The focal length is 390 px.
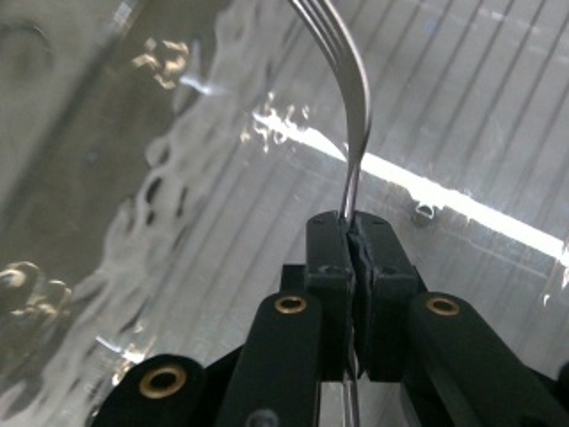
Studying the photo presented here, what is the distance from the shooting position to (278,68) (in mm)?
150

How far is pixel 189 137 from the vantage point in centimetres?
13.4

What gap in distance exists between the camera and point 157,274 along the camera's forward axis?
0.475 ft

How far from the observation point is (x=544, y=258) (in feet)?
0.404

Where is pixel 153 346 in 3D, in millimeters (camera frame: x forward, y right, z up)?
(144, -48, -49)

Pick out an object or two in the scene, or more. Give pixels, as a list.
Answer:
- metal fork (352, 98)

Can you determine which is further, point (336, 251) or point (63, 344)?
point (63, 344)

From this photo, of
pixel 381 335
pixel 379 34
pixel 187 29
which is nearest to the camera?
pixel 381 335

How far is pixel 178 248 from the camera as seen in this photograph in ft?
0.484

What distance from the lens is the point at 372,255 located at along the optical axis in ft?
0.259

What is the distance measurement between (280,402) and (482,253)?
10.5 centimetres

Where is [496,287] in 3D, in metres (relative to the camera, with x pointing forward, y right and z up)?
(0.125, 0.071, -0.025)

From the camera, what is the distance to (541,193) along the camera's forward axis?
0.127 m

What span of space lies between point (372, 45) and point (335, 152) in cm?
4.4

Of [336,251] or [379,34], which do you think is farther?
[379,34]

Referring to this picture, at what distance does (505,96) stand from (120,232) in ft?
0.464

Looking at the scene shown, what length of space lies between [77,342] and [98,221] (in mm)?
41

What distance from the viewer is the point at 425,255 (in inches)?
5.14
